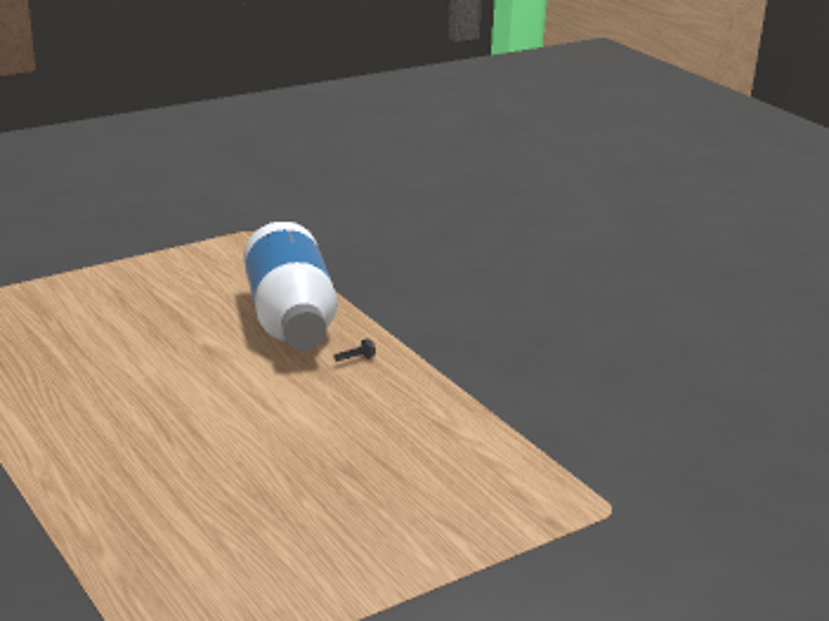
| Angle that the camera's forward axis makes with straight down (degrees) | 62 |
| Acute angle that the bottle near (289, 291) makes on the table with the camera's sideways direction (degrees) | 77 |
